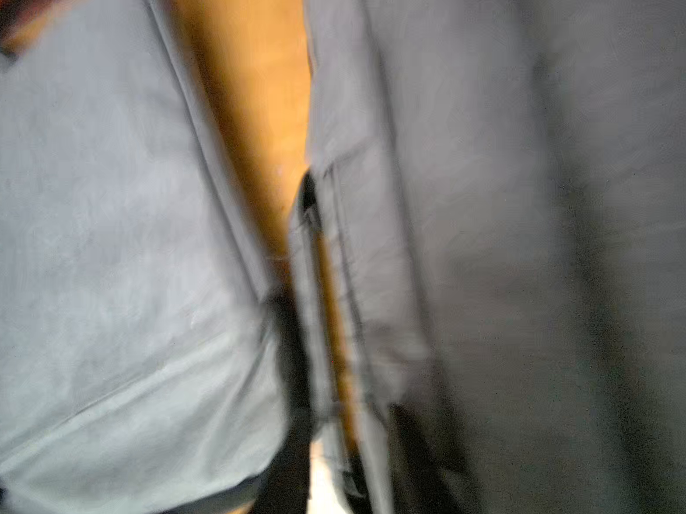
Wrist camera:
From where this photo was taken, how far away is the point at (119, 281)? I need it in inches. It's about 6.5 in away.
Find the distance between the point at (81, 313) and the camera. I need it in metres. Around 0.171 m.
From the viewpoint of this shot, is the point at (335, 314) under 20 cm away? yes
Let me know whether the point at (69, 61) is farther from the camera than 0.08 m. yes
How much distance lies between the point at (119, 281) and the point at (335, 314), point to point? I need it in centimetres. The distance is about 12.6 cm.
